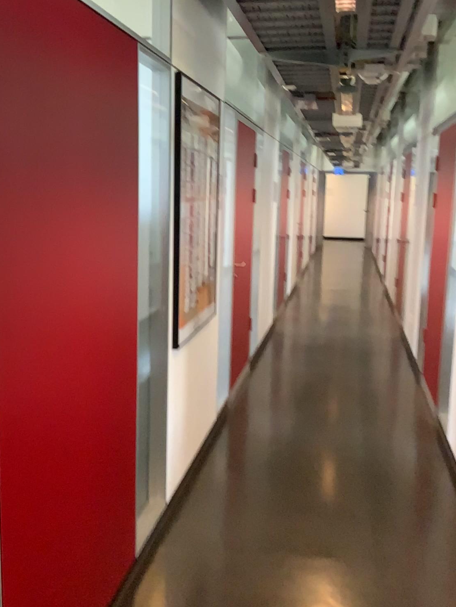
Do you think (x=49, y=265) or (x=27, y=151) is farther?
(x=49, y=265)

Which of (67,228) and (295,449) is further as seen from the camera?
(295,449)

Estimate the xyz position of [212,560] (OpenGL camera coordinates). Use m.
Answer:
(-0.07, -1.11, -2.88)

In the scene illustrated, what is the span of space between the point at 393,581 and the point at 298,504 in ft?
2.38

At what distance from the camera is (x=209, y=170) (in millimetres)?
3793

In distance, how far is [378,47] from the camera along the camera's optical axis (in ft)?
10.4

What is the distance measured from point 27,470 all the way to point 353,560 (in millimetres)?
1709

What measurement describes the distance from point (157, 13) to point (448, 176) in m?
2.37

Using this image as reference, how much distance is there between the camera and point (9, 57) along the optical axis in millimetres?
1539

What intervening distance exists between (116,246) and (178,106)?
1025 mm

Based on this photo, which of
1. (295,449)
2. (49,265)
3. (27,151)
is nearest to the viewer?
(27,151)

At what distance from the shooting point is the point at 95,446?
7.62ft

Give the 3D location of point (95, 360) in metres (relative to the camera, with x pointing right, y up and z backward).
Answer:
(-0.45, -0.20, -2.26)

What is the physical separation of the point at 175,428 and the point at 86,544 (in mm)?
1180

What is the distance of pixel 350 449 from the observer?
411 centimetres

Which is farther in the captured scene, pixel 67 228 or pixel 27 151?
pixel 67 228

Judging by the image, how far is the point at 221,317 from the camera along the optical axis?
4.58 metres

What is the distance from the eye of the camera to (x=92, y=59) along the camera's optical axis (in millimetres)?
2028

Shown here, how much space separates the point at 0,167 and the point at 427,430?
3.60 m

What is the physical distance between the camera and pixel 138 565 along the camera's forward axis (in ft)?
9.14

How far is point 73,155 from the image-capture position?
193 centimetres

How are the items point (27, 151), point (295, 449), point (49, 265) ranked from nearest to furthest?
1. point (27, 151)
2. point (49, 265)
3. point (295, 449)

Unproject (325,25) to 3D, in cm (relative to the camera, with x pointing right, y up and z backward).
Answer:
(42, 118, -273)
